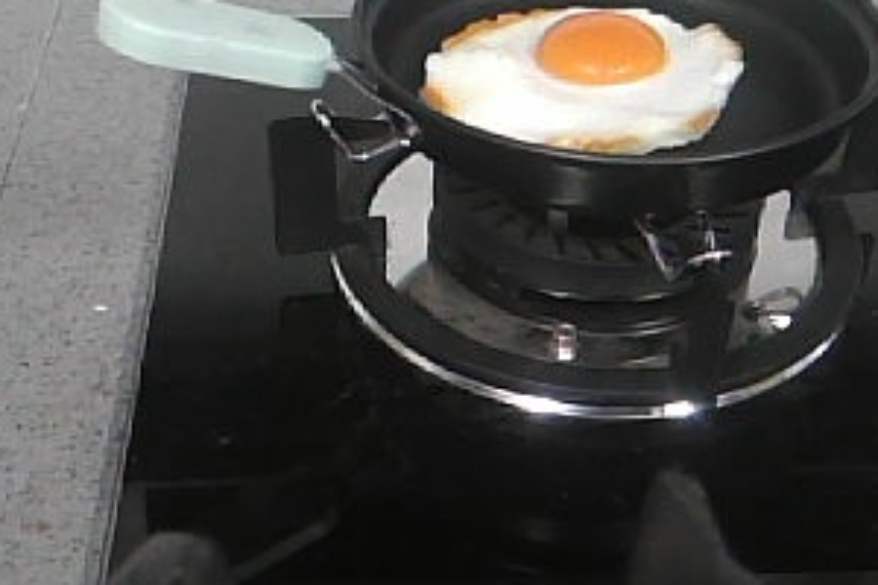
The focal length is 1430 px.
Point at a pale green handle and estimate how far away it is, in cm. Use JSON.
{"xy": [162, 27], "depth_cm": 37.0}
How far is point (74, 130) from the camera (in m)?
0.550
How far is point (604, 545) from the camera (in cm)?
38.9
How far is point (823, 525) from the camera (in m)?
0.397
